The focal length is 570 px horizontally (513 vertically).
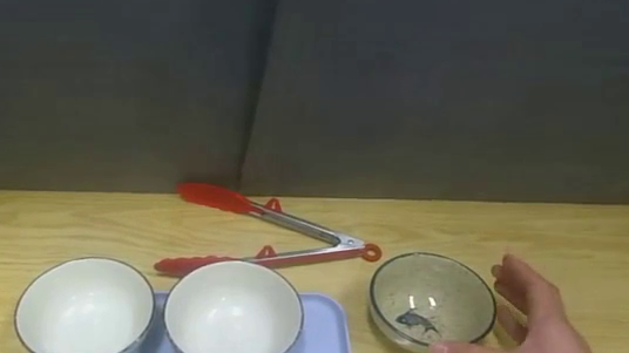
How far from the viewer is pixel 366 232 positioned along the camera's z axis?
676mm

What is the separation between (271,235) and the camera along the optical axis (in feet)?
2.190

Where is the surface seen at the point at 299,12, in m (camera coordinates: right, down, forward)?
(-0.012, -0.140, 0.459)

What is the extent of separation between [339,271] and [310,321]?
7.7 centimetres

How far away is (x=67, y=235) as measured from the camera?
25.13 inches

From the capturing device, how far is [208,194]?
671 millimetres

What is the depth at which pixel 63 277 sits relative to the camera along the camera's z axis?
516 mm

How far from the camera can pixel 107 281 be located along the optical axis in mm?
534

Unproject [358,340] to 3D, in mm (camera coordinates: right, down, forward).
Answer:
(42, 176, 556)

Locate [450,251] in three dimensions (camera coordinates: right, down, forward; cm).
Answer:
(14.5, 9.1, 64.9)

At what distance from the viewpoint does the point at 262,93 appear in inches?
20.80

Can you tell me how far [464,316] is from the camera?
1.877 ft

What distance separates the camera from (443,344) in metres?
0.468
